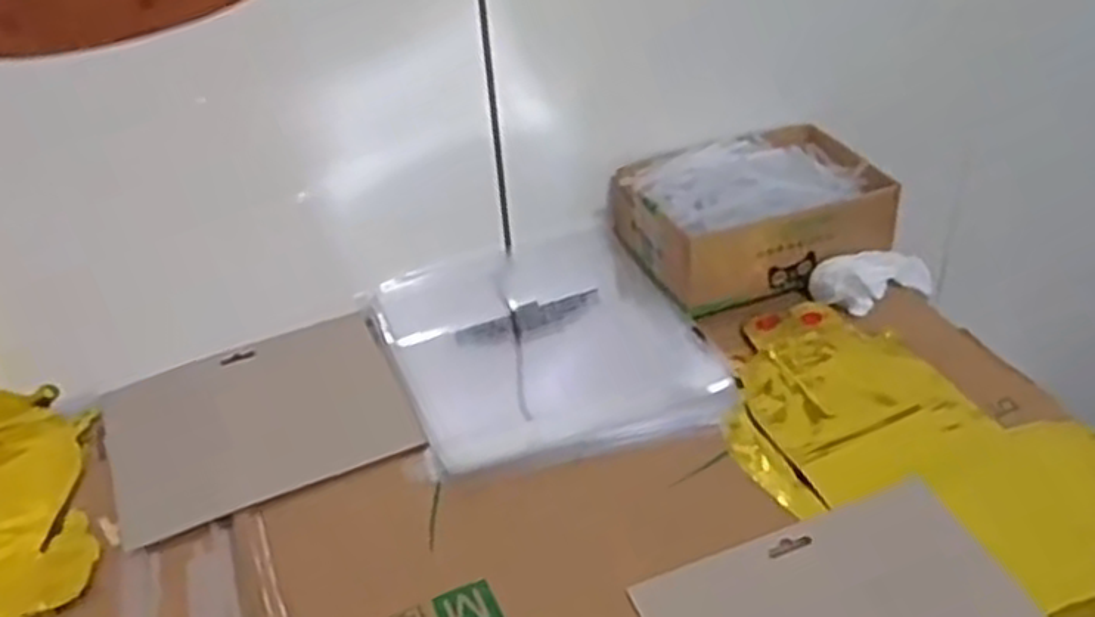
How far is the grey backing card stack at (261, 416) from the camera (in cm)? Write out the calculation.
Edge pixels: (111, 475), (392, 371)
Physical size ≈ 20.8 cm
Apparent size = √((392 − 111)² + (475 − 371)²) = 300 px
Focal length ≈ 1000 px
Depth = focal length × physical size ÷ apparent size = 1000 × 20.8 ÷ 300 = 69.3 cm
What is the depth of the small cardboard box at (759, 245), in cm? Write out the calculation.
Edge pixels: (632, 254), (896, 180)
Physical size ≈ 21.3 cm
Apparent size = √((896 − 632)² + (254 − 180)²) = 274 px
Depth = focal length × physical size ÷ apparent size = 1000 × 21.3 ÷ 274 = 77.7 cm
